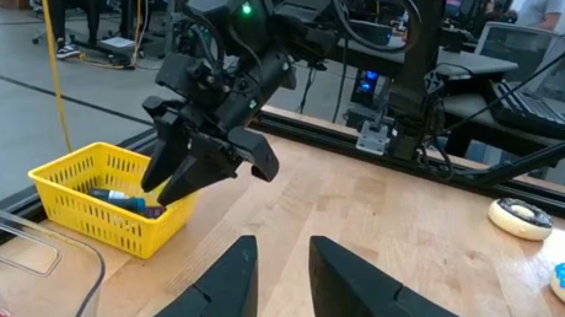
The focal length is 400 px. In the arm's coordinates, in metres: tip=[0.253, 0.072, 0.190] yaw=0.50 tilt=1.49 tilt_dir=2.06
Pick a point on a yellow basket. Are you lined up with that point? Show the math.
Yellow basket: at (103, 167)
Spot straight below the gripper: below the picture
Gap right in the picture ≈ -0.164 m
Gap up in the picture ≈ 0.356 m
Picture right, in the arm's axes = (cos(yaw), sin(yaw)) = (cos(0.50), sin(0.50)) = (0.878, 0.479)
Picture up, in the arm's axes = (-sin(yaw), cos(yaw)) = (-0.479, 0.878)
Move = gap right · picture right + gap up · picture up = -0.164 · (0.878, 0.479) + 0.356 · (-0.479, 0.878) = (-0.315, 0.234) m
Target = tip + move = (0.253, 0.072) + (-0.315, 0.234) = (-0.062, 0.306) m
Distance to move = √((-0.315)² + 0.234²) = 0.392 m
Lined up (within 0.02 m)? 0.392 ≥ 0.02, so no
